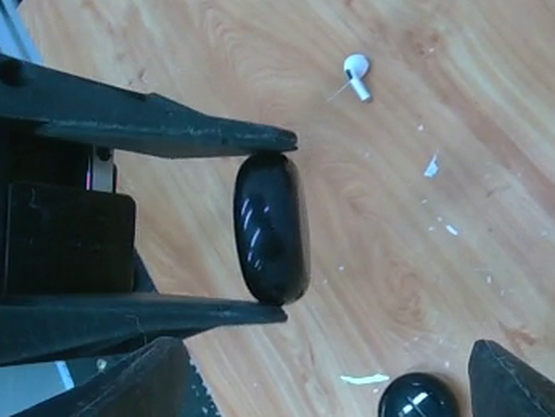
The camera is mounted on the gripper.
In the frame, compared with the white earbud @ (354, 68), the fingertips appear lower.
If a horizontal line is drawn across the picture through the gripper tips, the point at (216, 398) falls below it.
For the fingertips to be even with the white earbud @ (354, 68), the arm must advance 28.9 cm.
